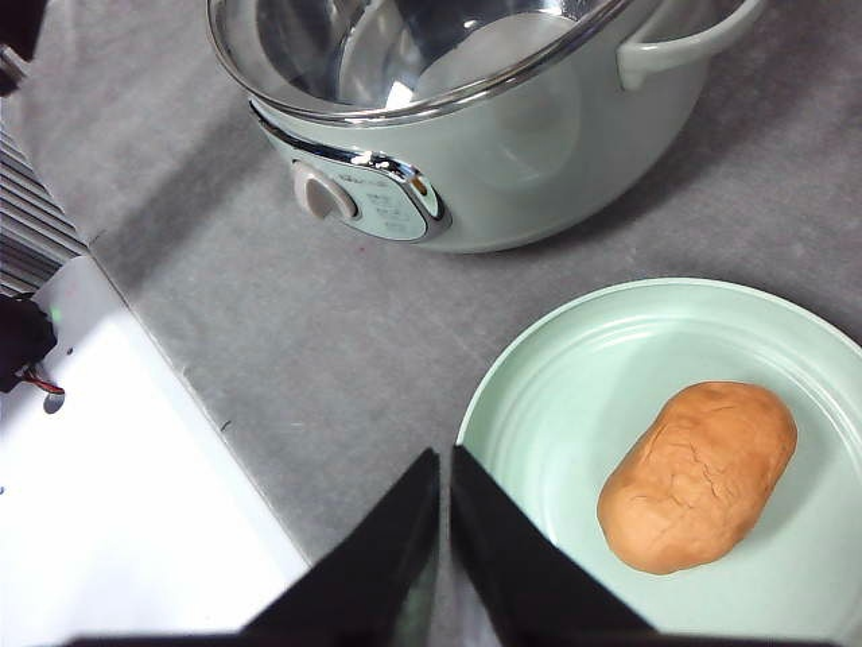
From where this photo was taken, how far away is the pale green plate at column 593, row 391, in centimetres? 30.9 cm
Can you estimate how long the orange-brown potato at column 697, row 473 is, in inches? 3.5 in
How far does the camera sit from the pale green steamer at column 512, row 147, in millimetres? 261 mm
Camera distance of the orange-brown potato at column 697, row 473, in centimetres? 23.3 cm
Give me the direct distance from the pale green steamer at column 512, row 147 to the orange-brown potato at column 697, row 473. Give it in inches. 5.9 in
